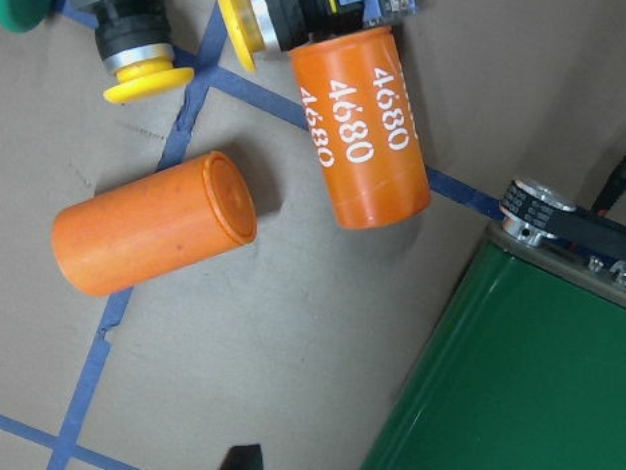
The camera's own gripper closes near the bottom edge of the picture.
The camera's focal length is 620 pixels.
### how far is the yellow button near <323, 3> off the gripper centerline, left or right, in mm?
44 mm to the left.

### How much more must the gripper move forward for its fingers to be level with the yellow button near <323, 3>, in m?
0.108 m.

